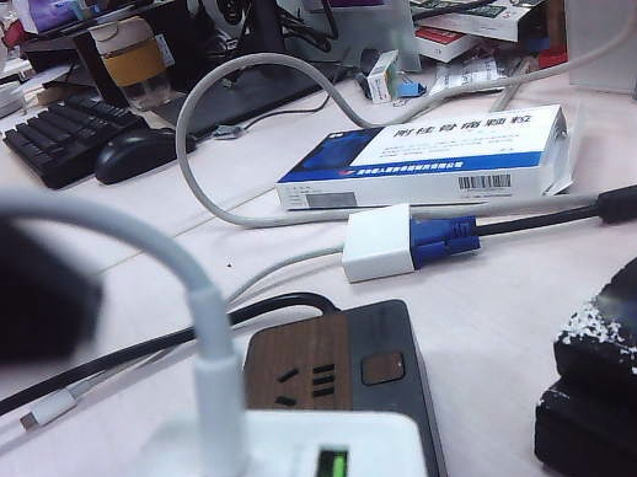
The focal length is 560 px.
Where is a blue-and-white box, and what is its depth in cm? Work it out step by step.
Pixel: (490, 156)
Opposite edges: (278, 181), (569, 147)
Apparent size = sqrt((569 - 278)**2 + (181 - 147)**2) = 293 px
Real size ~ 20.3 cm
Distance = focal length * real size / apparent size = 560 * 20.3 / 293 = 38.8 cm
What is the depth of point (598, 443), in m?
0.166
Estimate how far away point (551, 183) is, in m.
0.335
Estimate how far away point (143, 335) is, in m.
0.336
